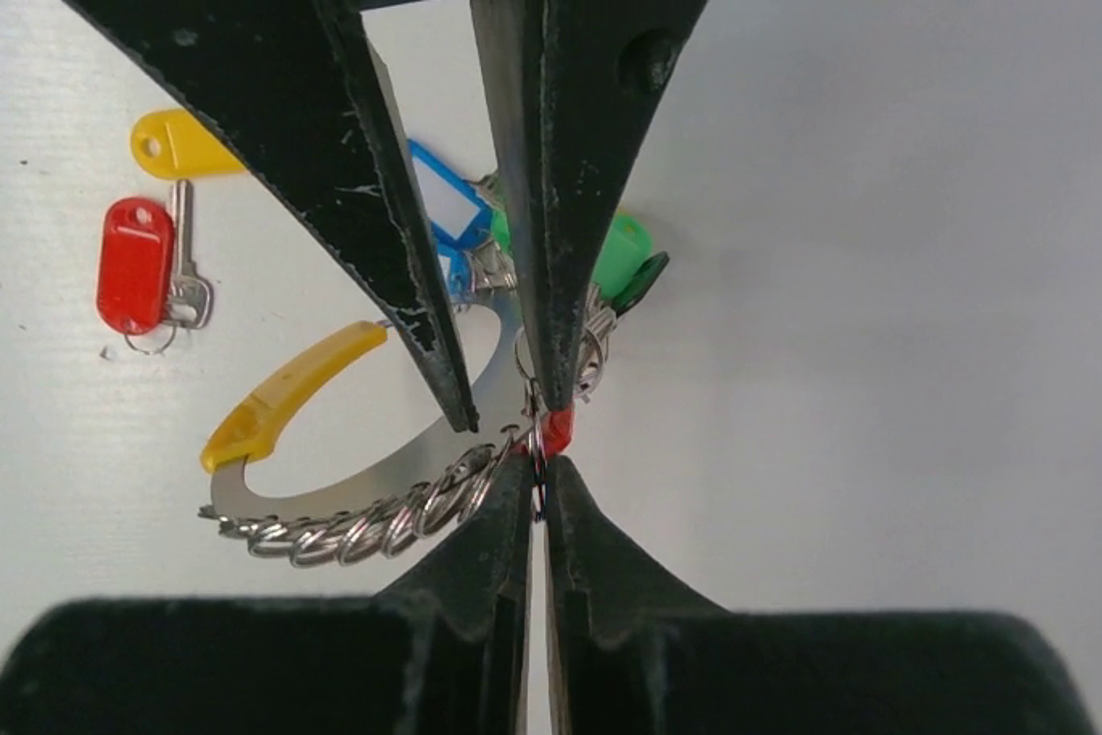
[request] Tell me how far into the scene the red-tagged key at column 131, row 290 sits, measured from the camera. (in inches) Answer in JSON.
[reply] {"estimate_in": 9.6}
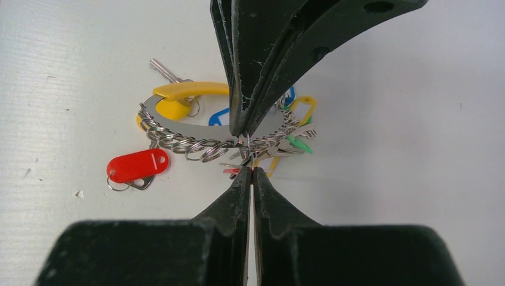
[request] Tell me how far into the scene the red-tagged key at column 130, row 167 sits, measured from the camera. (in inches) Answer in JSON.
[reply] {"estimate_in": 8.3}
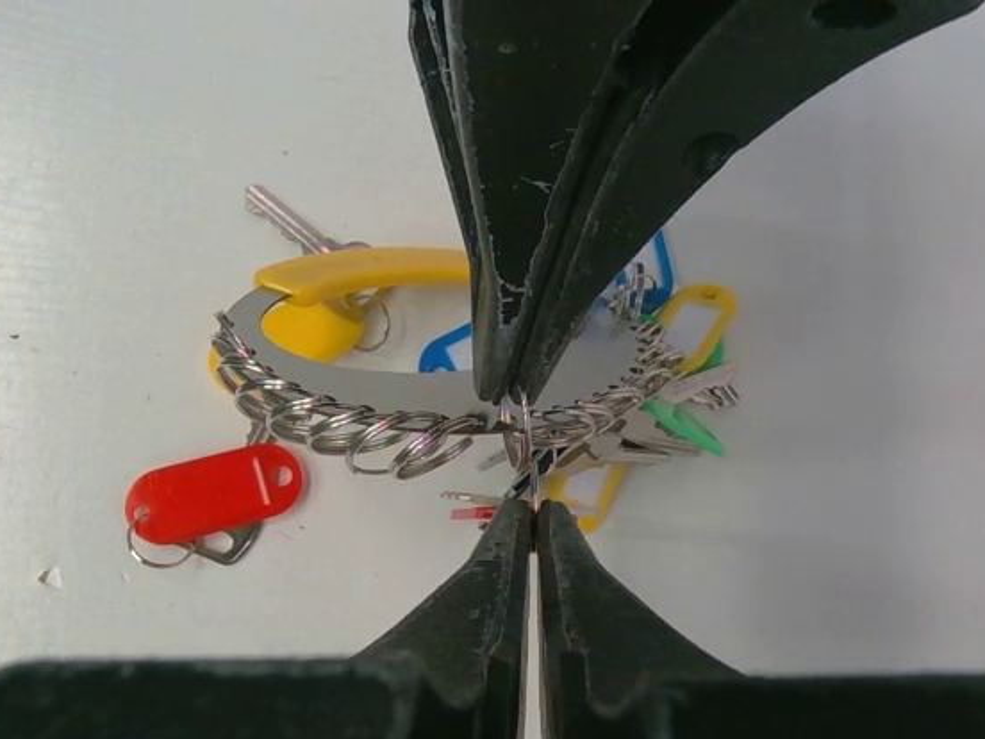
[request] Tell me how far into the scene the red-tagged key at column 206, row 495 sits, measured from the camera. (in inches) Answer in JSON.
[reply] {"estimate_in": 8.7}
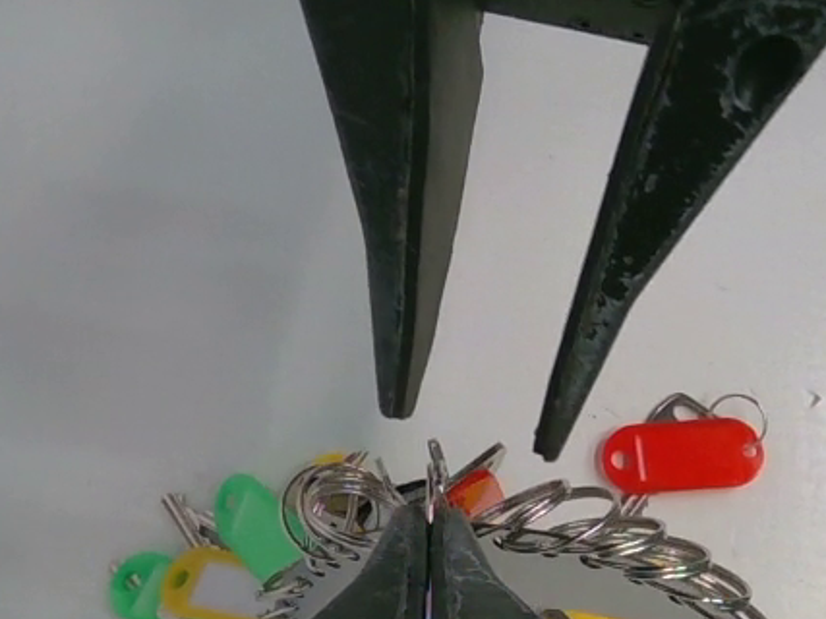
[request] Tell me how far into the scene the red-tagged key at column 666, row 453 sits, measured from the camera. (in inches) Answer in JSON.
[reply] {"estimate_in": 10.0}
